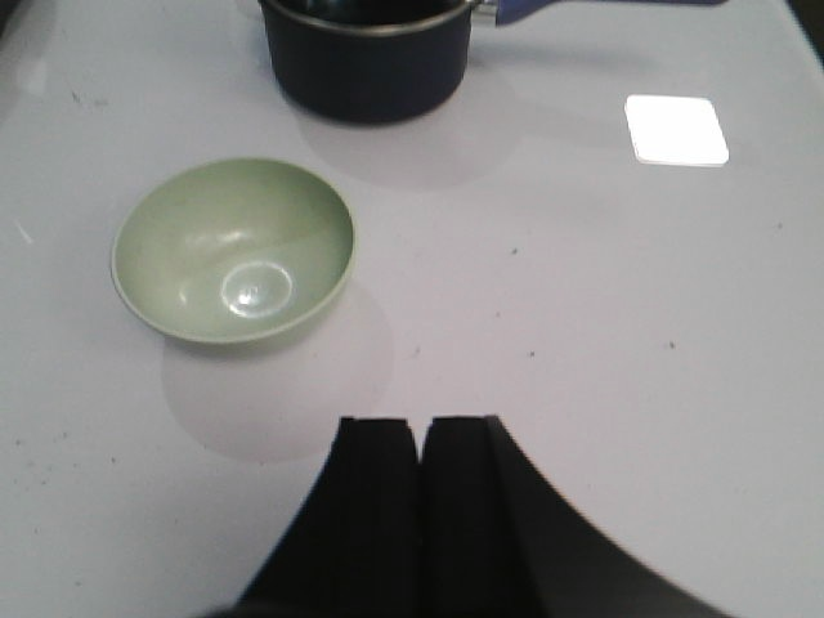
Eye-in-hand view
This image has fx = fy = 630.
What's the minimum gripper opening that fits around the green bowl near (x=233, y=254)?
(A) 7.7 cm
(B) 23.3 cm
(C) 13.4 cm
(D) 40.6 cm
(C) 13.4 cm
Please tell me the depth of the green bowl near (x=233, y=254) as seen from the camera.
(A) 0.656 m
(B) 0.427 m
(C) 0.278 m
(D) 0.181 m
(B) 0.427 m
